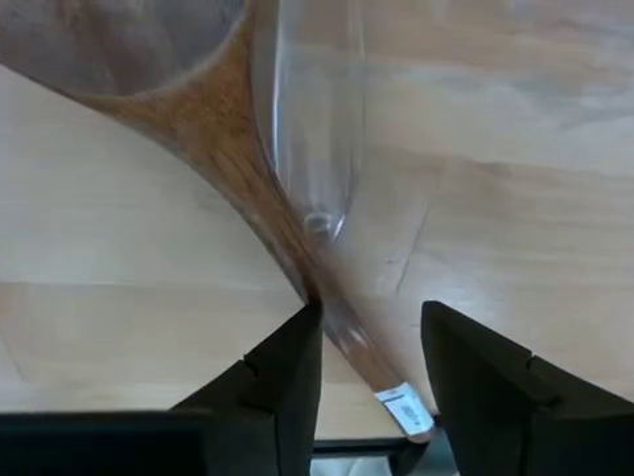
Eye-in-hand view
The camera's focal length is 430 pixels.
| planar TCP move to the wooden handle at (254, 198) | Left by 2.8 cm, up by 3.0 cm |
